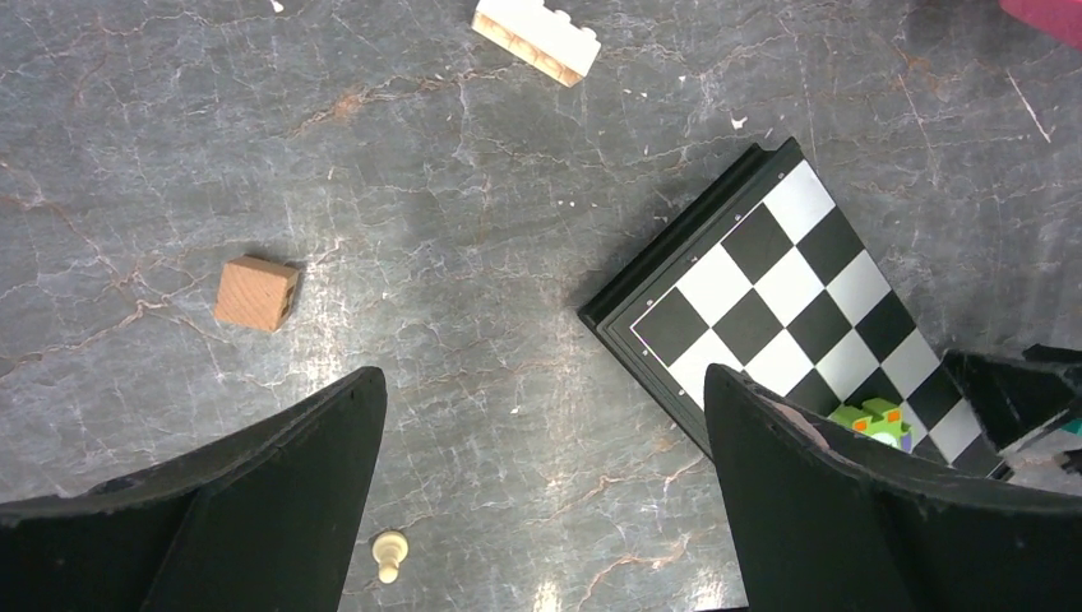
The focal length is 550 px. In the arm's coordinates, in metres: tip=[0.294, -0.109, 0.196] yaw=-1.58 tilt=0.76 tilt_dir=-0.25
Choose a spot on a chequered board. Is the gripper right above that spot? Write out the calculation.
Chequered board: at (778, 306)
Going straight down, the gripper lands at: (478, 293)
Offset right in the image ≈ 0.178 m
Offset up in the image ≈ -0.009 m
Image right, in the arm's axes = (cos(yaw), sin(yaw)) = (cos(-1.58), sin(-1.58)) = (-0.009, -1.000)
Image up, in the arm's axes = (-sin(yaw), cos(yaw)) = (1.000, -0.009)
Move = offset right · image right + offset up · image up = 0.178 · (-0.009, -1.000) + (-0.009) · (1.000, -0.009) = (-0.011, -0.178) m
Target = tip + move = (0.294, -0.109) + (-0.011, -0.178) = (0.283, -0.287) m
Length of the move = √((-0.011)² + (-0.178)²) = 0.178 m
Lined up (within 0.02 m)? 0.178 ≥ 0.02, so no
